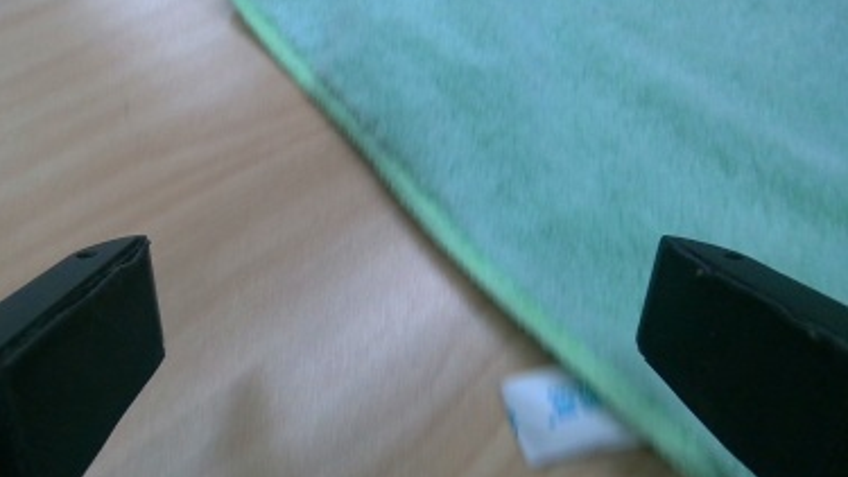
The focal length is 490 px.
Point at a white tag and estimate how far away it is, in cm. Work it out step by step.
Position in the image: (566, 428)
Edges: (560, 369), (578, 455)
Size in the image = sqrt((578 - 560)**2 + (455 - 369)**2) = 88 px
Actual size ~ 2.1 cm
Distance from the camera = focal length * actual size / size in the image = 490 * 2.1 / 88 = 11.7 cm
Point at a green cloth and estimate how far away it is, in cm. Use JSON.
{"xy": [577, 123], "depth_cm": 16.6}
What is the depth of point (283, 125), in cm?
16.8
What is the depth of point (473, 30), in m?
0.19
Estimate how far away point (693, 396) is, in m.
0.08
